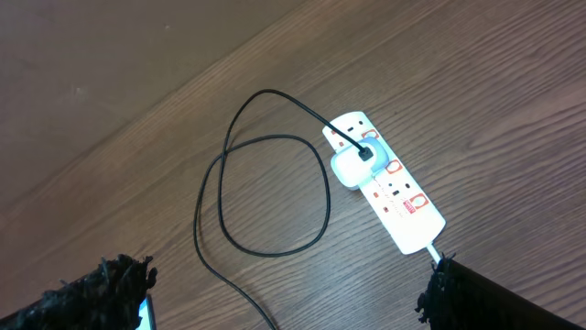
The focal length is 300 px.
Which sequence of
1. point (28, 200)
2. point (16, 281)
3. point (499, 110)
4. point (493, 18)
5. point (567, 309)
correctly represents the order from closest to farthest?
point (567, 309), point (499, 110), point (493, 18), point (16, 281), point (28, 200)

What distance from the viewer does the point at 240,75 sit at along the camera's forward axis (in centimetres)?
55.1

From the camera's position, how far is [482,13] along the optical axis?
1.430 ft

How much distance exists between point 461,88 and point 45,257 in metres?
0.79

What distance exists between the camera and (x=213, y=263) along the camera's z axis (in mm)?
459

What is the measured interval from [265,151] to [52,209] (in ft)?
1.57

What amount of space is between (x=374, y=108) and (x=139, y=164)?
441 millimetres

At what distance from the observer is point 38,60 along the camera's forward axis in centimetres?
44.0

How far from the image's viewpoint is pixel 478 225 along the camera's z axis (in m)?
0.36

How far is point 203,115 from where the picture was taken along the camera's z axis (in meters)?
0.55

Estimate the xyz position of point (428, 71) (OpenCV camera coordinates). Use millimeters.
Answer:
(204, -135, 437)

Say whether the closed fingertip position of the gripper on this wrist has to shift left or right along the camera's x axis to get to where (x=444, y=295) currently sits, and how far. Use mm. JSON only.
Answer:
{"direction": "right", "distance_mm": 46}

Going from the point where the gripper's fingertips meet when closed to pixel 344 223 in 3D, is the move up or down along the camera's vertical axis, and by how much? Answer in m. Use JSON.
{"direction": "down", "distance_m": 0.048}

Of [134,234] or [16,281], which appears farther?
[16,281]

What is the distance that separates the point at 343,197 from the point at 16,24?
500 millimetres

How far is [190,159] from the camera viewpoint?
1.743ft

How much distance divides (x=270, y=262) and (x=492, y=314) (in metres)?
0.39

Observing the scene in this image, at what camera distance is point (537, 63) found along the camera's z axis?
0.39m

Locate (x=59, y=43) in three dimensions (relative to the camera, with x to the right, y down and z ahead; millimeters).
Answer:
(-340, -177, 434)

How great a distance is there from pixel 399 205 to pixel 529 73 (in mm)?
250

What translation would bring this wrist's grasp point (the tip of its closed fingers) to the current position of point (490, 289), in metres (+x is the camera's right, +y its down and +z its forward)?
(0.048, -0.005, -0.024)

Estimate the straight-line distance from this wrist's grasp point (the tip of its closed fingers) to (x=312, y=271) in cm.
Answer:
33.6

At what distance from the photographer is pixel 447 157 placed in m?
0.39

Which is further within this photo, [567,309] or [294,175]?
[294,175]

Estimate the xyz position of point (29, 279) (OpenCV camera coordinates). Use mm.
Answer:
(-507, 225, 573)

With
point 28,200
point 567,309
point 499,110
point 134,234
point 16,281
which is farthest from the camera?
point 28,200

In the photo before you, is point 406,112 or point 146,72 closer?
point 406,112
